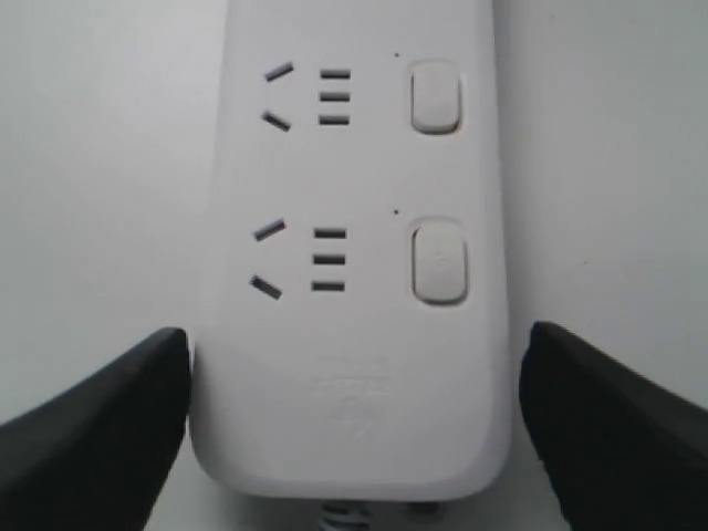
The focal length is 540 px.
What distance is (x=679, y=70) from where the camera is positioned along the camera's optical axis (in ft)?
0.563

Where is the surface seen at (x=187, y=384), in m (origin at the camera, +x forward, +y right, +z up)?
(0.116, -0.035, -0.030)

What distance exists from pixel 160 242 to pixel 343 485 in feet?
0.287

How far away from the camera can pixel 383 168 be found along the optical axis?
0.132 meters

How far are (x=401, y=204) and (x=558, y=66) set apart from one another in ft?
0.271

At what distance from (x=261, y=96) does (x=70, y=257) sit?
7.5cm

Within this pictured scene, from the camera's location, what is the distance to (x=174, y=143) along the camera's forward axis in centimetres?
16.9

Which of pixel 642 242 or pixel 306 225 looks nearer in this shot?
pixel 306 225

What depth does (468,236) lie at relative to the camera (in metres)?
0.128

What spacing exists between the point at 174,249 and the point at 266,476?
74 millimetres

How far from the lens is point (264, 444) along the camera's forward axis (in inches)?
4.54

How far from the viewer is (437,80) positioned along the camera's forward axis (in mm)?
138

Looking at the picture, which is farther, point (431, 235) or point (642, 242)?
point (642, 242)

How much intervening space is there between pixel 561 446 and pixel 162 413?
7.5 cm

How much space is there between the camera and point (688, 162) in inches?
6.45

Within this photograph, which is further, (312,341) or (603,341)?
(603,341)

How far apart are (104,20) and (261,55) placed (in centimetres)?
7.3

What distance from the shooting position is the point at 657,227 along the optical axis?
0.159m

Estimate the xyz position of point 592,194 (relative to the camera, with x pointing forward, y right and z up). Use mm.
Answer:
(162, 71, 14)

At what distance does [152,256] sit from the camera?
0.523 ft

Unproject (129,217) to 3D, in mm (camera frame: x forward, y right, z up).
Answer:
(163, -66, 7)
